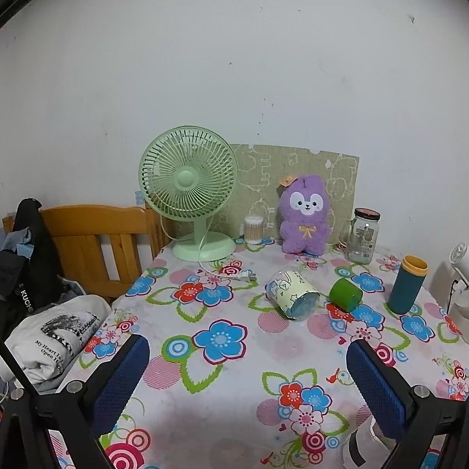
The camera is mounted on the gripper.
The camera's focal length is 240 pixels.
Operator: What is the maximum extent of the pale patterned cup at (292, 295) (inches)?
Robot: 3.6 in
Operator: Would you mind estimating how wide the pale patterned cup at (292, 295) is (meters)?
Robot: 0.064 m
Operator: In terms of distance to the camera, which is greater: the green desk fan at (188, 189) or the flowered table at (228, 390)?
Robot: The green desk fan
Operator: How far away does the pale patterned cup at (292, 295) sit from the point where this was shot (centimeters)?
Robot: 37.6 cm
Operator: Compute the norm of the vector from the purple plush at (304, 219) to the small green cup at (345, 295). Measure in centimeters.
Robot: 26.2 cm
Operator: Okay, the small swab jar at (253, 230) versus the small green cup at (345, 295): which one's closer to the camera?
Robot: The small green cup
